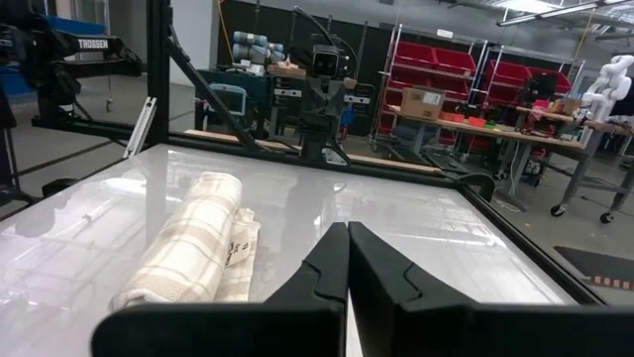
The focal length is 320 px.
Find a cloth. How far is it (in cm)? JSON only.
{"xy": [179, 274], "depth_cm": 24.8}
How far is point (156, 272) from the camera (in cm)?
24.1
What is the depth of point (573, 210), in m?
3.066
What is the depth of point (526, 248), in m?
0.509
